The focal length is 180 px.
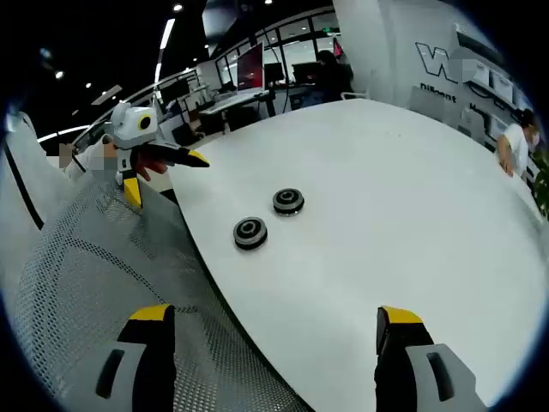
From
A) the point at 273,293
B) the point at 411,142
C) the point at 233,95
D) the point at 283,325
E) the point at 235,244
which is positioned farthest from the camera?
the point at 233,95

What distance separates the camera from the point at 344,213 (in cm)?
23.1

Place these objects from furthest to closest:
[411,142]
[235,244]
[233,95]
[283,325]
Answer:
[233,95] > [411,142] > [235,244] > [283,325]

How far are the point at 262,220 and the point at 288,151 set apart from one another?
201 millimetres

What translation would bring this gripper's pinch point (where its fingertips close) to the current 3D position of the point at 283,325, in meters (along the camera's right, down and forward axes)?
(0.002, 0.038, 0.023)

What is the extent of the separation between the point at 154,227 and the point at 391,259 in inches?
12.62

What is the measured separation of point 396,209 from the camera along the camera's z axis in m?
0.22

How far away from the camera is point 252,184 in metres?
0.31

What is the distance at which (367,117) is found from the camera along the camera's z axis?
517 mm

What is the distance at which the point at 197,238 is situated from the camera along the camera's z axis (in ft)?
0.79

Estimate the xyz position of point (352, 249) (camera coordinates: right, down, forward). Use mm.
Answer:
(86, 35, 192)

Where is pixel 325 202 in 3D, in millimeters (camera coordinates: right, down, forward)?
(69, -24, 251)

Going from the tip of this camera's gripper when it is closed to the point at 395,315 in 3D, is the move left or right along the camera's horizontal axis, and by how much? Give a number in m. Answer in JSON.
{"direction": "right", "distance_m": 0.063}

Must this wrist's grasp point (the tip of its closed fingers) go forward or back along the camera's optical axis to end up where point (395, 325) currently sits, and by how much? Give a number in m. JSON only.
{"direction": "back", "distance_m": 0.060}

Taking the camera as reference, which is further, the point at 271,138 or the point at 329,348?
the point at 271,138

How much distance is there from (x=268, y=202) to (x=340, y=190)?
11.0 cm

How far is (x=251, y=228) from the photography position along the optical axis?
21.8cm

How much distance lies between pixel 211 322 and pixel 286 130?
19.00 inches

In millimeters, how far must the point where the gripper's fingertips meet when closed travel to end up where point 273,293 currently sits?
49

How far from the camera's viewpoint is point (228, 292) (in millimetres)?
179

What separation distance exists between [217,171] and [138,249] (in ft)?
0.79

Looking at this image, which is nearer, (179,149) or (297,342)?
(297,342)

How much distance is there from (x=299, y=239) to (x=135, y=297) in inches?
7.67

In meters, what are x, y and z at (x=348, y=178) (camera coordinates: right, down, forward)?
(0.120, -0.066, 0.280)

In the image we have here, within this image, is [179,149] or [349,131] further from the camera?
[349,131]

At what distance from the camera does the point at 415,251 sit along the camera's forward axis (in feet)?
0.56

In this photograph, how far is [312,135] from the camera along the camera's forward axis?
0.42 meters
